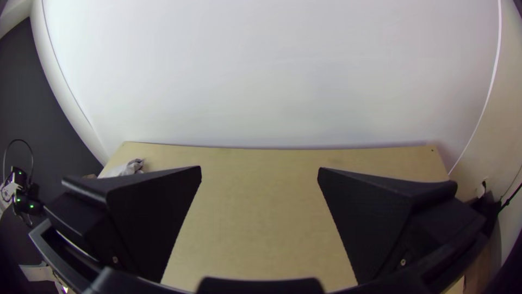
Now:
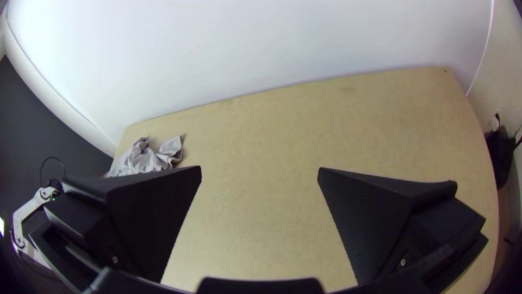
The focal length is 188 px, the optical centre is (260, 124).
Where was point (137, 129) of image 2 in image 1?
[133, 149]
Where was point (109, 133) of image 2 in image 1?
[104, 141]
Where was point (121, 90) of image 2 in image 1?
[128, 107]
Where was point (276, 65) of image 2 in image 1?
[277, 127]
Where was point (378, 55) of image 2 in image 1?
[371, 131]
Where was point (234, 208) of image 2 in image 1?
[214, 247]
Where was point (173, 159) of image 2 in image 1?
hidden
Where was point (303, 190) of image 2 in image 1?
[280, 244]
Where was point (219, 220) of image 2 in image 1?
[199, 255]
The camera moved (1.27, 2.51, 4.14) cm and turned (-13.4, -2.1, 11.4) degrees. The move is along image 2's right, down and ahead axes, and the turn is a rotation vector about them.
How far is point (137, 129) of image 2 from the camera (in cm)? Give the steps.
Same point in image 1: (133, 149)
Lens distortion: too large to triangulate
Estimated depth ≈ 64.7 cm
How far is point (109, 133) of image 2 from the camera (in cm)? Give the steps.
Same point in image 1: (104, 141)
Lens distortion: too large to triangulate
Estimated depth ≈ 84.7 cm
